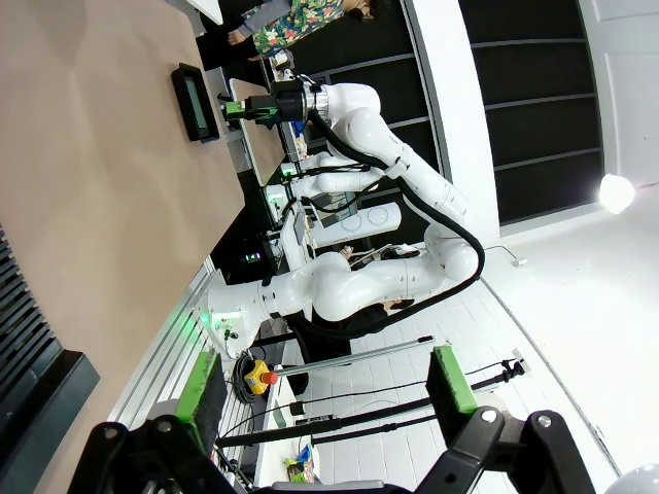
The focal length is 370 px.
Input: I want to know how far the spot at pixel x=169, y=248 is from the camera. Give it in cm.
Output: 56.1 cm
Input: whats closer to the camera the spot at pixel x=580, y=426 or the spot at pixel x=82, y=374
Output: the spot at pixel x=82, y=374
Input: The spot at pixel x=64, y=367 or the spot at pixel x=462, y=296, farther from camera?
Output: the spot at pixel x=462, y=296
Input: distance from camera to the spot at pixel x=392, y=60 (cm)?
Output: 425.9 cm
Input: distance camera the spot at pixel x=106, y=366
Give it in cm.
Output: 34.0 cm
